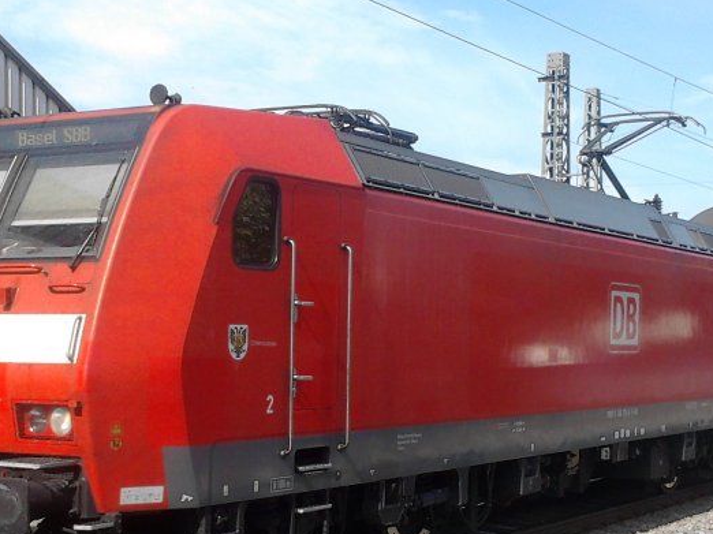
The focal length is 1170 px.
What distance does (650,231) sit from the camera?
13848mm

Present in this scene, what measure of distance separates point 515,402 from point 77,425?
16.7ft

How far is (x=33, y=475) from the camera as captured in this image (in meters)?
6.57

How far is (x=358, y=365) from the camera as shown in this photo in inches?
336

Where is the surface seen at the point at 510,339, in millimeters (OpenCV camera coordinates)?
(1378, 653, 10508)

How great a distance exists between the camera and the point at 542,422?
11075mm

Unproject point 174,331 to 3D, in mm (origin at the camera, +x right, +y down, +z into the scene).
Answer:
(-1082, 381, 6896)

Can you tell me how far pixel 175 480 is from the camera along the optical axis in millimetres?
6851

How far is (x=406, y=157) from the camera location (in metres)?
9.57

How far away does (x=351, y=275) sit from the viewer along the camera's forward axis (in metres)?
8.44

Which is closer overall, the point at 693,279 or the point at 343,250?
the point at 343,250

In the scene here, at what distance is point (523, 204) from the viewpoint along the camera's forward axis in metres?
11.1

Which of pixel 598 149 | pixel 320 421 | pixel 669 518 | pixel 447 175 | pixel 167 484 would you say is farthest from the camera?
pixel 598 149

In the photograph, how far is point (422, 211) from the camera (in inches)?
368

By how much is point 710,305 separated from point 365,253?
7909 mm

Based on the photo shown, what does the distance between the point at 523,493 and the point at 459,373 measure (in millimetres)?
1953

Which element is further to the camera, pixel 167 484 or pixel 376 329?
pixel 376 329

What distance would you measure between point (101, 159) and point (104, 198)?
0.37 metres

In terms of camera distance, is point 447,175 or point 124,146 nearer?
point 124,146

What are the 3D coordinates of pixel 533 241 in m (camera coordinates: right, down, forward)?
(1.64, -0.23, 10.95)

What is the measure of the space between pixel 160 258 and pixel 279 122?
1.62m

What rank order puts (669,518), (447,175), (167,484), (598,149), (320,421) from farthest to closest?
(598,149)
(669,518)
(447,175)
(320,421)
(167,484)

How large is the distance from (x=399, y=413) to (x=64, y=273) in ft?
10.2
